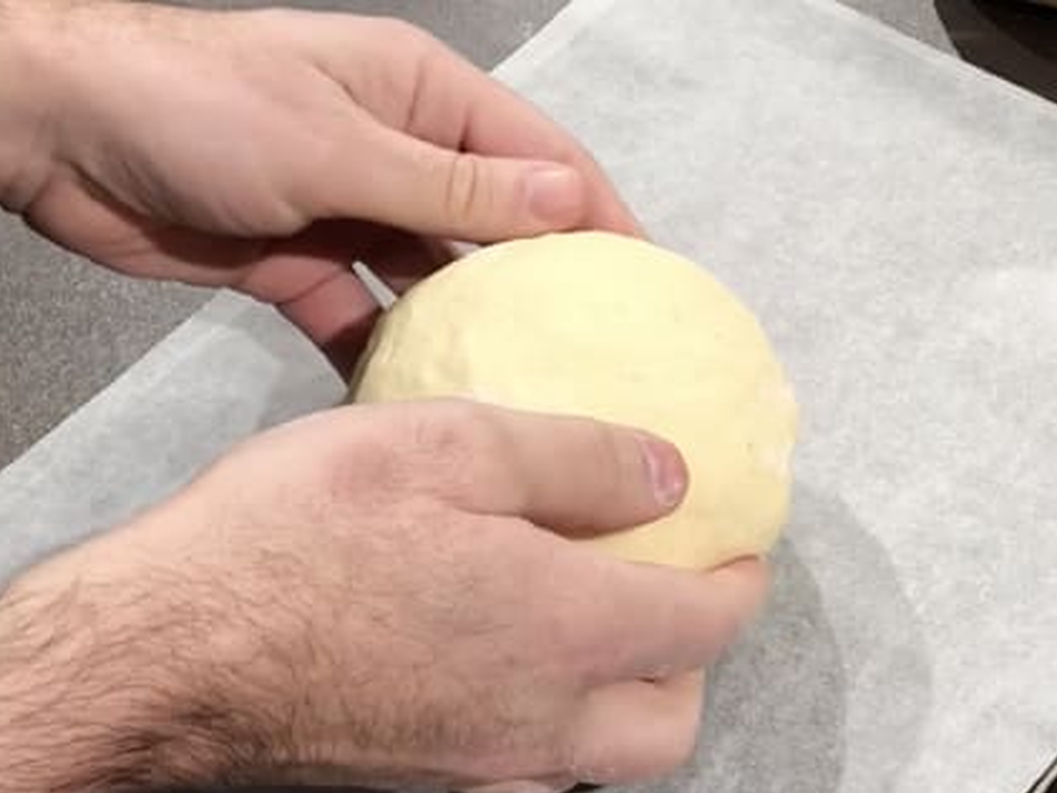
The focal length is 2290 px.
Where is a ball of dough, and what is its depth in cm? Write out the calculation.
Pixel: (610, 373)
Endpoints: (424, 283), (791, 474)
Apparent size = √((791 - 424)² + (474 - 283)²) = 414 px
Physical size ≈ 9.2 cm
Depth = focal length × physical size / apparent size = 2290 × 9.2 / 414 = 50.9 cm
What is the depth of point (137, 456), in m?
0.619
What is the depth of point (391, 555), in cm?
43.0
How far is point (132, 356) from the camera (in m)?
0.652
